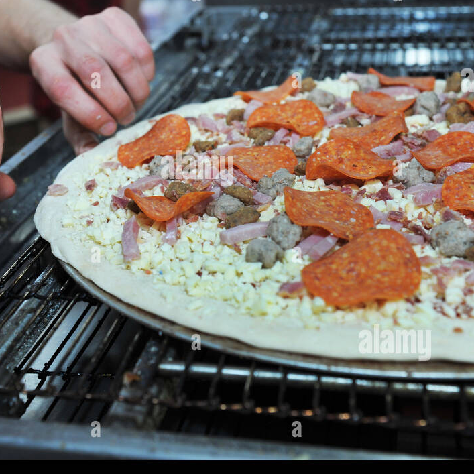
Relative to the camera, the pepperoni slice at x=365, y=270 sits at a depth of 390 mm.
From the lens, pixel x=189, y=329 is about 381 mm away.
The 3D distance between pixel x=93, y=289 and the pepperoni slice at x=365, y=270 comes to 116 mm.
distance from pixel x=266, y=187 to pixel x=189, y=329 is roughly 107 mm
